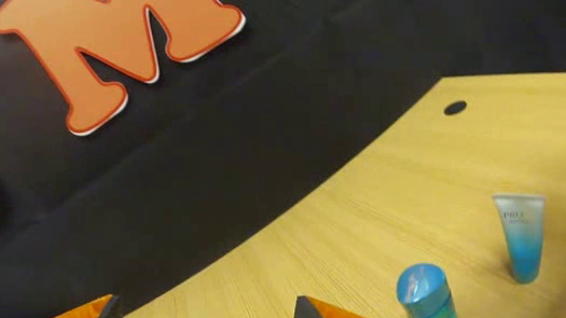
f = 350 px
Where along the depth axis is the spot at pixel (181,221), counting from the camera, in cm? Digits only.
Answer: 67.1
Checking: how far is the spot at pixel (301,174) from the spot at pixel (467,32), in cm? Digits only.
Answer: 70.6
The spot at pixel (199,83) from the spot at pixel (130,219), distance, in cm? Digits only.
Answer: 33.4
